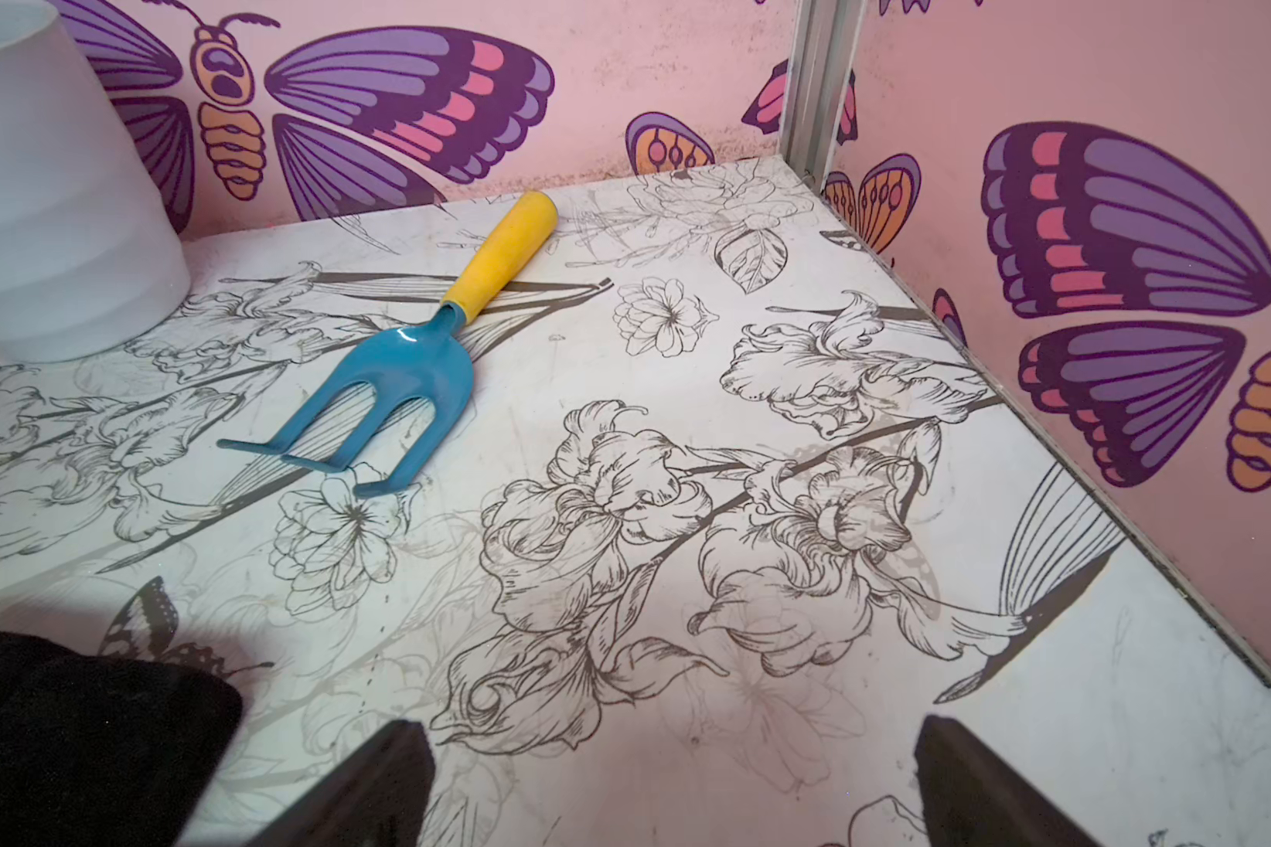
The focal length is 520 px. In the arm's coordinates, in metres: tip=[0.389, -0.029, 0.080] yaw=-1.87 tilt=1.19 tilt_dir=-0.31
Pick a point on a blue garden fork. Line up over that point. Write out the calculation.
Blue garden fork: at (414, 362)
Where the gripper would land: (671, 824)
Error right in the picture ≈ -0.124 m
Error up in the picture ≈ 0.170 m
Picture right, in the arm's axes = (cos(yaw), sin(yaw)) = (cos(-1.87), sin(-1.87)) = (-0.295, -0.956)
Picture up, in the arm's axes = (-sin(yaw), cos(yaw)) = (0.956, -0.295)
Move = error right × picture right + error up × picture up = -0.124 × (-0.295, -0.956) + 0.170 × (0.956, -0.295) = (0.199, 0.068) m
Target = tip + move = (0.389, -0.029) + (0.199, 0.068) = (0.588, 0.039) m
Distance to move = √(0.199² + 0.068²) = 0.210 m
Already lined up (within 0.02 m)? 0.210 ≥ 0.02, so no
